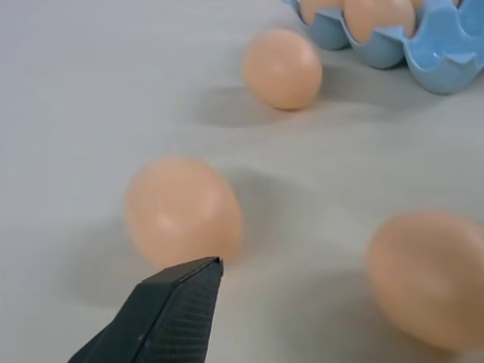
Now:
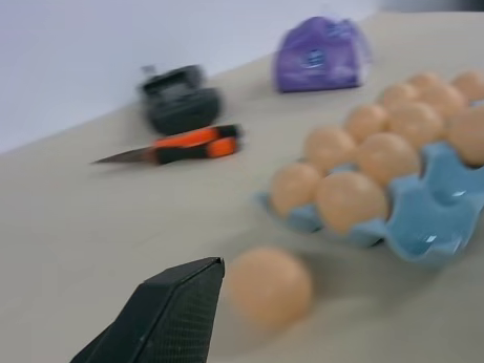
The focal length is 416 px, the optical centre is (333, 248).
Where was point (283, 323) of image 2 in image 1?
[290, 111]
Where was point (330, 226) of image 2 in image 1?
[352, 30]
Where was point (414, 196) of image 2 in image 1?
[442, 18]
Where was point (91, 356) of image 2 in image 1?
on the gripper
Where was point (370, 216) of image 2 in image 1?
[393, 23]
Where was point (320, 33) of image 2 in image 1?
out of view
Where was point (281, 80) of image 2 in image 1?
out of view
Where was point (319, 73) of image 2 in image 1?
out of view
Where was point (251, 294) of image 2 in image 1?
[264, 68]
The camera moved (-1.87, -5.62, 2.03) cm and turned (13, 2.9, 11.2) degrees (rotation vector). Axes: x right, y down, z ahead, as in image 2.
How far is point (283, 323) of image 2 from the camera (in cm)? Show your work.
Match in image 1: (290, 111)
Lens distortion: small
Without the rotation = (290, 111) rotated by (-13, -2.9, -11.2) degrees = (255, 221)
Parallax in y = 221 − 323 = -102 px
Pixels from centre = 221 − 248 = -27 px
Depth = (focal length × move down − pixels from centre × move ahead) ÷ parallax = (416 × (-5.62) − (-27) × 2.03) ÷ (-102) = (-2337.92 − (-54.81)) ÷ (-102) = -2283.11 ÷ (-102) = 22.4 cm
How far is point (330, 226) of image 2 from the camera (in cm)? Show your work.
Match in image 1: (352, 30)
Lens distortion: small
Without the rotation = (352, 30) rotated by (-13, -2.9, -11.2) degrees = (300, 141)
Parallax in y = 141 − 226 = -85 px
Pixels from centre = 141 − 248 = -107 px
Depth = (focal length × move down − pixels from centre × move ahead) ÷ parallax = (416 × (-5.62) − (-107) × 2.03) ÷ (-85) = (-2337.92 − (-217.21)) ÷ (-85) = -2120.71 ÷ (-85) = 24.9 cm
